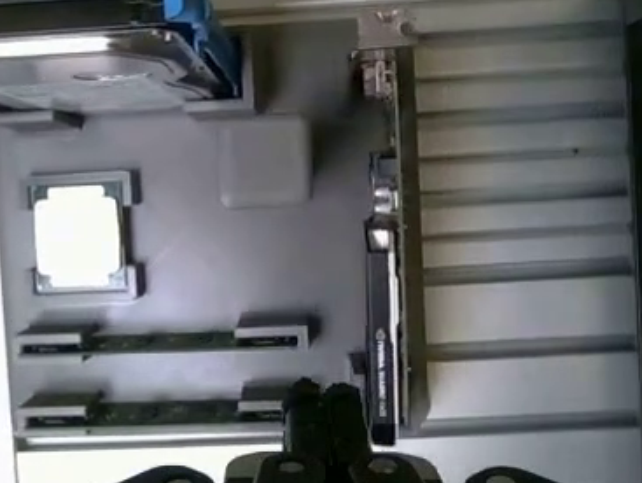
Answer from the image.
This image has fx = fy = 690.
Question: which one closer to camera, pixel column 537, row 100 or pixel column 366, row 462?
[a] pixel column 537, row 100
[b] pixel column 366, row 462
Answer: b

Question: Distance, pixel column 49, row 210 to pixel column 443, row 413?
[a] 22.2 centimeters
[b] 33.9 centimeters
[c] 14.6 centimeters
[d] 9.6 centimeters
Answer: a

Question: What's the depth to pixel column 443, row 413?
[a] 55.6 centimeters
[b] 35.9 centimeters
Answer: b

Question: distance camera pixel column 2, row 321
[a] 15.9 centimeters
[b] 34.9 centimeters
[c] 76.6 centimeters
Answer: b

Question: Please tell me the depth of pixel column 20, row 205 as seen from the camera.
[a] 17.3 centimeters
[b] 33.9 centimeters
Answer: b

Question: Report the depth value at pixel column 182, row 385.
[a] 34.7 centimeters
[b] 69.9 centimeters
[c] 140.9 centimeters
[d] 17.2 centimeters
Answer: a

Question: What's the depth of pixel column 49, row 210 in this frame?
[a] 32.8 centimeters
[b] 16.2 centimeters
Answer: a

